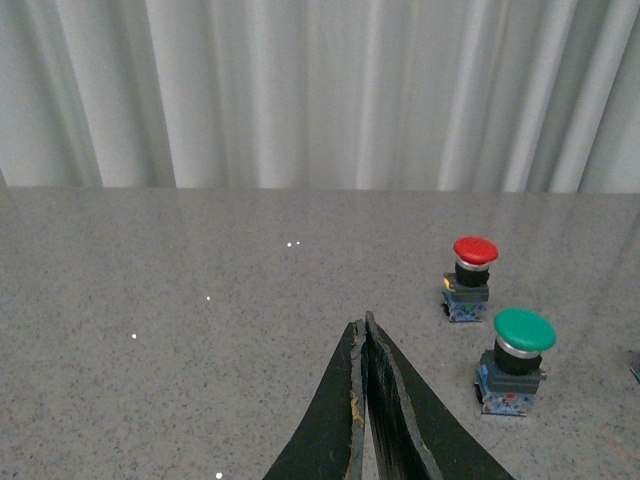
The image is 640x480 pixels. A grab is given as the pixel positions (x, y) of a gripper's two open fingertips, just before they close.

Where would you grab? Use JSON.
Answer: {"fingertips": [[437, 268], [504, 283]]}

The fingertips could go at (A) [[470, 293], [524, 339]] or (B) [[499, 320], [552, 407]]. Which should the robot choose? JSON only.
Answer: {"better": "B", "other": "finger_hits_object"}

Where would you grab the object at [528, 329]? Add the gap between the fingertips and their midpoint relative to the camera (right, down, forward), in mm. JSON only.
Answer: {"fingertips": [[471, 340], [561, 375]], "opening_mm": 60, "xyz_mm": [138, 79, 282]}

